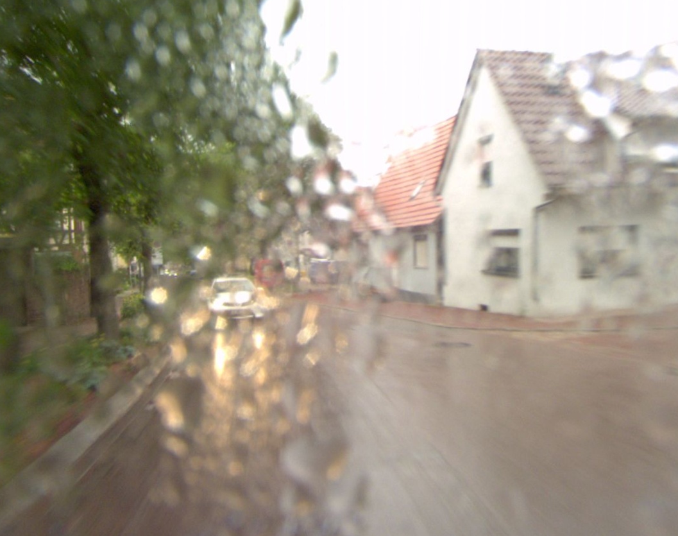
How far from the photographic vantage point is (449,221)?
18.7 meters

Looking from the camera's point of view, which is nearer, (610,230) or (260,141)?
(260,141)

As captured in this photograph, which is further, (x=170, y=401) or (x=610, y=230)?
(x=610, y=230)

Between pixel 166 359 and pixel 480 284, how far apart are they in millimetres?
9520

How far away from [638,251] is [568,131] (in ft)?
11.1

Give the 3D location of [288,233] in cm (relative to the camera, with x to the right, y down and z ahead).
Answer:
(-335, -220, 3744)

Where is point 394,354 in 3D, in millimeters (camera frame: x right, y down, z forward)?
(1023, 1634, 11106)

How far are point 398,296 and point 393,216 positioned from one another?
3629 mm

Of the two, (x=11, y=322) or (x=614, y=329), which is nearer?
(x=614, y=329)

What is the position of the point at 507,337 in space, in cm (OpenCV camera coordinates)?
(359, 151, 1278)

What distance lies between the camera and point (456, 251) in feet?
60.1

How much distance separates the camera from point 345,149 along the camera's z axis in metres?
34.3

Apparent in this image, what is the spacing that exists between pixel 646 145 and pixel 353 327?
28.1ft

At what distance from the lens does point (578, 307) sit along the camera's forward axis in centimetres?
1420

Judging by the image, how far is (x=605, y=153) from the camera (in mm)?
14377

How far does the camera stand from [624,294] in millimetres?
14519

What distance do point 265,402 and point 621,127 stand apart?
38.5 feet

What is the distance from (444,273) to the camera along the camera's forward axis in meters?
19.9

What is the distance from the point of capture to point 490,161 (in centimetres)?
1641

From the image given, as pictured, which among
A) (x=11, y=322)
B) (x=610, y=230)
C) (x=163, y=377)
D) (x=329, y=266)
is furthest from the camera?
(x=329, y=266)

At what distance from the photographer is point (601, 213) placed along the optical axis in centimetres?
1419

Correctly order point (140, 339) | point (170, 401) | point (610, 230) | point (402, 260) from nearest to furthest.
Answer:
point (170, 401), point (140, 339), point (610, 230), point (402, 260)

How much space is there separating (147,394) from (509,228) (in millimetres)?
10496
